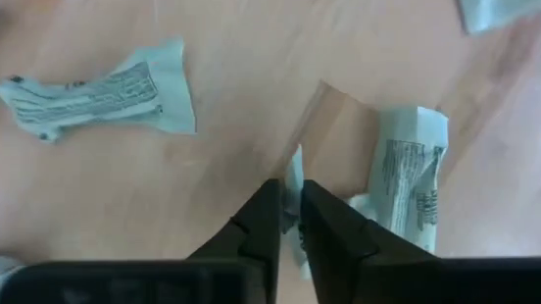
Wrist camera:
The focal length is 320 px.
<question>Find the distance between pixel (x=43, y=196) and the camera.
A) 1.9 inches
B) 4.1 inches</question>
<answer>B</answer>
<question>Find the distance between the rolled packet near (x=406, y=183) and the camera.
A) 2.8 inches
B) 4.5 inches</question>
<answer>B</answer>
<question>Find the distance between pixel (x=383, y=102) and the camera.
A) 2.8 inches
B) 4.6 inches</question>
<answer>B</answer>
